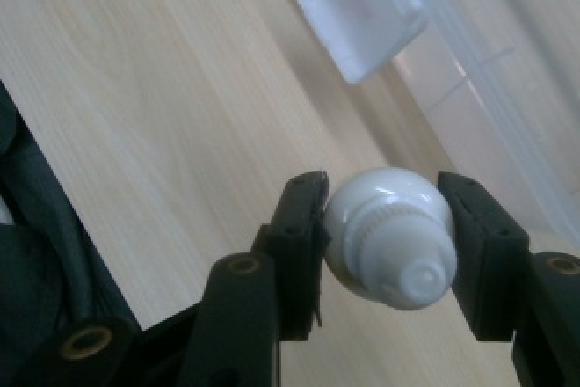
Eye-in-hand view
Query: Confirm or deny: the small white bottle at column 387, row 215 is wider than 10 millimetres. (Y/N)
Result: Y
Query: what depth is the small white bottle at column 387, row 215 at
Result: About 0.075 metres
